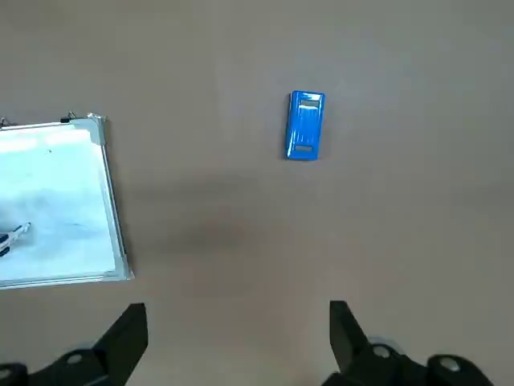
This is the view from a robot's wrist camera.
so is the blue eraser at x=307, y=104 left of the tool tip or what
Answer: No.
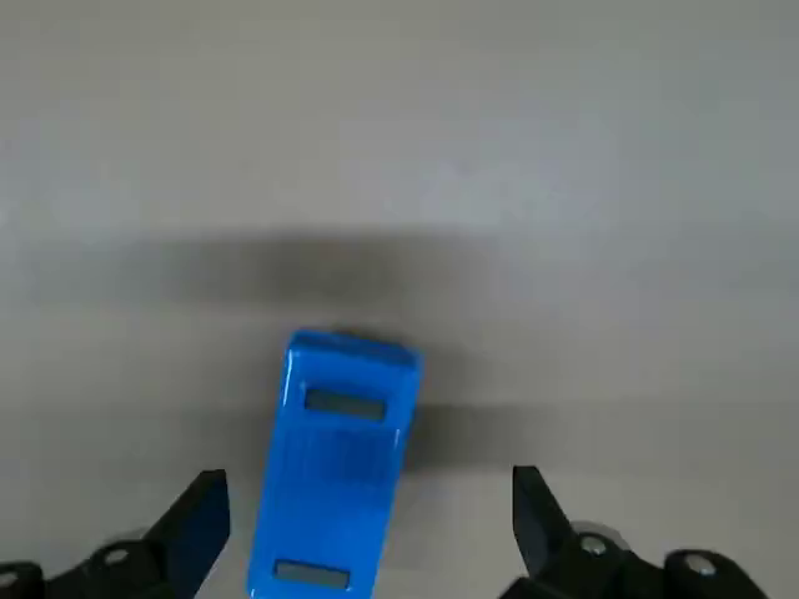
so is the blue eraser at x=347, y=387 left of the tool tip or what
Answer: Yes.
